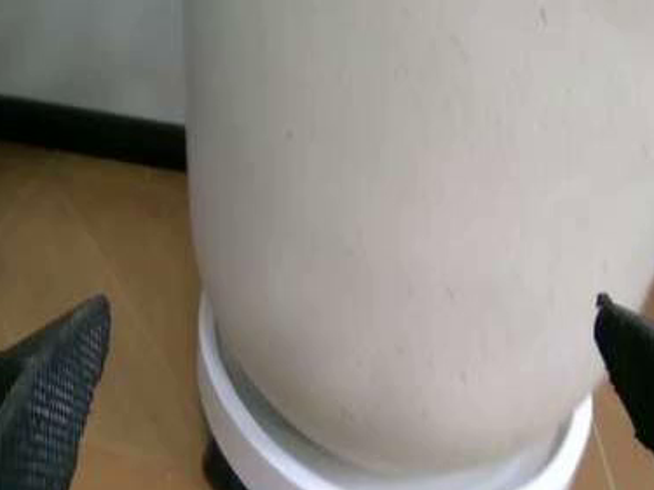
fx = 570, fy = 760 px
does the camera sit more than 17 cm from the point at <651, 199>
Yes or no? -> yes
